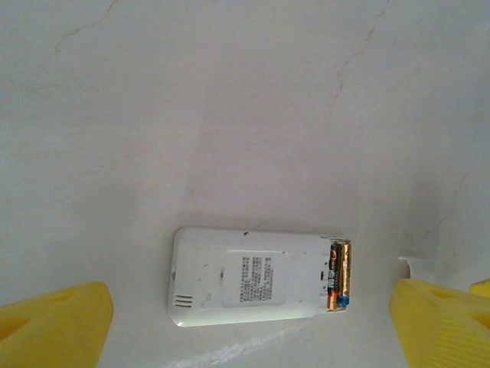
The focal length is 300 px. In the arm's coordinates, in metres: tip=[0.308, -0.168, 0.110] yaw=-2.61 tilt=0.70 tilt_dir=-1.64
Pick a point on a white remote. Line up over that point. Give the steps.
White remote: pixel (245, 277)
Spot straight below the gripper: (190, 262)
Gap right in the picture ~ 0.032 m
Gap up in the picture ~ -0.011 m
Picture right, in the arm's axes = (cos(yaw), sin(yaw)) = (cos(-2.61), sin(-2.61)) = (-0.862, -0.507)
Picture up, in the arm's axes = (-sin(yaw), cos(yaw)) = (0.507, -0.862)
Move = gap right * picture right + gap up * picture up = 0.032 * (-0.862, -0.507) + (-0.011) * (0.507, -0.862) = (-0.033, -0.007) m
Target = tip + move = (0.308, -0.168) + (-0.033, -0.007) = (0.275, -0.175) m
Length of the move = sqrt((-0.033)**2 + (-0.007)**2) = 0.034 m
Lined up before the move (within 0.02 m)? 0.034 >= 0.02, so no
